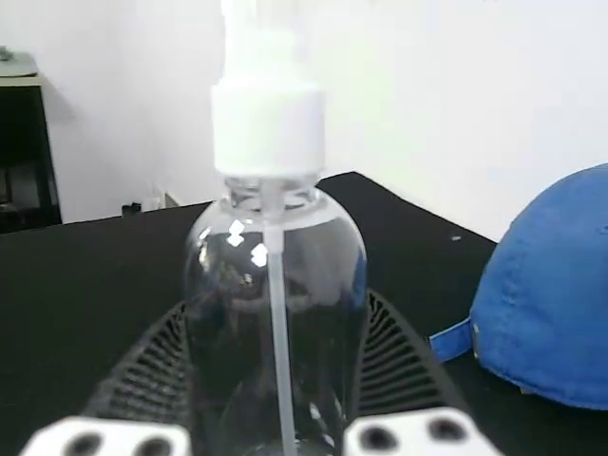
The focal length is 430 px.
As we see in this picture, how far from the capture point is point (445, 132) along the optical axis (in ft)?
1.639

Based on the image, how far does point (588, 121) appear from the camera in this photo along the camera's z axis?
1.245ft

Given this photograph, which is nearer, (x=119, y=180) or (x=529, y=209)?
(x=529, y=209)

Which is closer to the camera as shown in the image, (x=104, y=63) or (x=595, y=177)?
(x=595, y=177)

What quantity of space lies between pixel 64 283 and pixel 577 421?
34.3cm

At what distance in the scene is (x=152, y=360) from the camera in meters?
0.095

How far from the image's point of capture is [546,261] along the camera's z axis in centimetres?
24.6

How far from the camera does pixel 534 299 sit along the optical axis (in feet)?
0.809

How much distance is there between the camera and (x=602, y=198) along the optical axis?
0.808 feet

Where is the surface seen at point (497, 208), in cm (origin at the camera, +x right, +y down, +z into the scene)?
(21.9, -1.6, 47.7)

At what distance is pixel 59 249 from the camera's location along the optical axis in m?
0.362

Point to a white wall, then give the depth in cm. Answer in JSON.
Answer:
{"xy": [427, 85], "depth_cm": 50.0}

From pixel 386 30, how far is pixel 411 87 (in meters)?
0.077

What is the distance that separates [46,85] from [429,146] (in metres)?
1.365

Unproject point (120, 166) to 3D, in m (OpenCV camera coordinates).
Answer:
(-0.600, -0.191, 1.458)

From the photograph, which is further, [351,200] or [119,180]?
[119,180]

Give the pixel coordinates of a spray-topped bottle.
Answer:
(276, 237)

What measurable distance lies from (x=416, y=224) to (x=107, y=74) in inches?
47.56

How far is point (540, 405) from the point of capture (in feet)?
0.818
